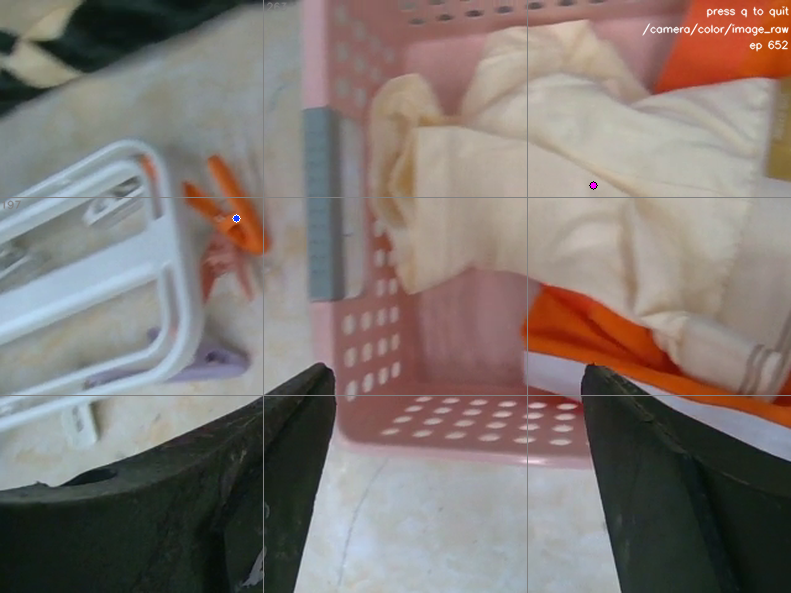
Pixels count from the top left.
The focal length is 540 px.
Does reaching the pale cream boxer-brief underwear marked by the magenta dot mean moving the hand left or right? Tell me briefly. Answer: My answer: right.
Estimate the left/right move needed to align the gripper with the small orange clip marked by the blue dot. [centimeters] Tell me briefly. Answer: Around 13.2 centimeters left.
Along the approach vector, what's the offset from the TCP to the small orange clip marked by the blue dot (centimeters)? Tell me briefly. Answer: 15.2 centimeters from the fingertips.
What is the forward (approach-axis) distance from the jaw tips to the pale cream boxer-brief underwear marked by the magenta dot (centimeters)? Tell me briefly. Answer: Around 10.9 centimeters forward.
